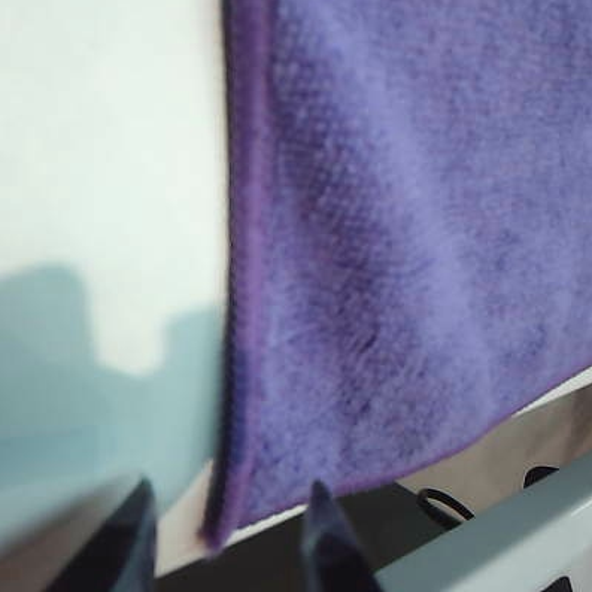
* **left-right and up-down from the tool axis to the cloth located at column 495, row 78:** right by 48 millimetres, then up by 41 millimetres
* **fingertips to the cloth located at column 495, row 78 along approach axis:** 71 millimetres
